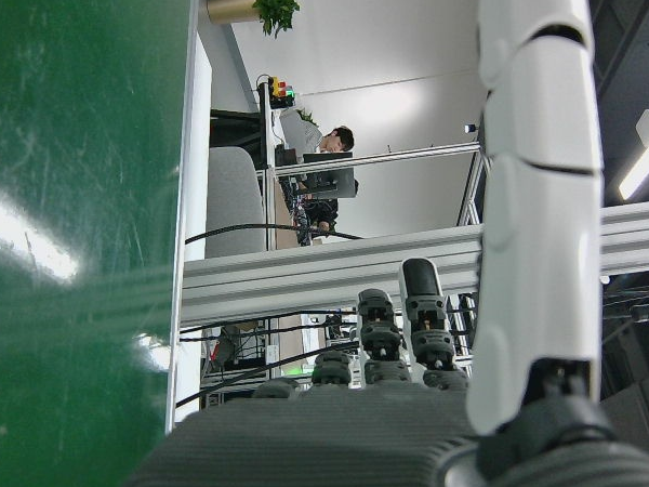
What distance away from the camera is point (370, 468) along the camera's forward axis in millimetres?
73

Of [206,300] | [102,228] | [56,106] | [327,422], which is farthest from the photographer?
[206,300]

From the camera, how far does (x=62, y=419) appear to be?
195mm

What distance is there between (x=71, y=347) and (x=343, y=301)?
0.308 meters

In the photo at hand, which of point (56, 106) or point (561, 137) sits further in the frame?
point (56, 106)

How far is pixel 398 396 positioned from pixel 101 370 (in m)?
0.182

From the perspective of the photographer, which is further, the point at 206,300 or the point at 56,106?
the point at 206,300

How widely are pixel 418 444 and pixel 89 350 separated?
187mm

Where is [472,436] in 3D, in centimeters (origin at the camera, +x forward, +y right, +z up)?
(7.8, 2.3, -3.1)

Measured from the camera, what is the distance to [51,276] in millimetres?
198

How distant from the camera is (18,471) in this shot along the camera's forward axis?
0.166 meters

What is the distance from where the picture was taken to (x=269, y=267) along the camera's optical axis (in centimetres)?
50.5

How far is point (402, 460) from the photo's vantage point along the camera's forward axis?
0.242ft

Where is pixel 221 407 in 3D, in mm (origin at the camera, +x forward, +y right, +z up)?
(92, -19, -30)

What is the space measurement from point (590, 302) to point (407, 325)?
0.540 ft

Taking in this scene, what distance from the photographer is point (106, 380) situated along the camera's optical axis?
0.234 m

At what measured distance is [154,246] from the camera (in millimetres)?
314

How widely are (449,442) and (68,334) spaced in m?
0.179

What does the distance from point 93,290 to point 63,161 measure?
5.9cm

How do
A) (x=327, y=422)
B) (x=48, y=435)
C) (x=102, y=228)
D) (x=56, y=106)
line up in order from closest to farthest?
(x=327, y=422)
(x=48, y=435)
(x=56, y=106)
(x=102, y=228)

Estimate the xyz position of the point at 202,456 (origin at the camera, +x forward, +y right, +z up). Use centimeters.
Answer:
(7.9, -1.9, -3.3)

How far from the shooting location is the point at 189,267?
1.691ft

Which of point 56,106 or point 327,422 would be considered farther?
point 56,106
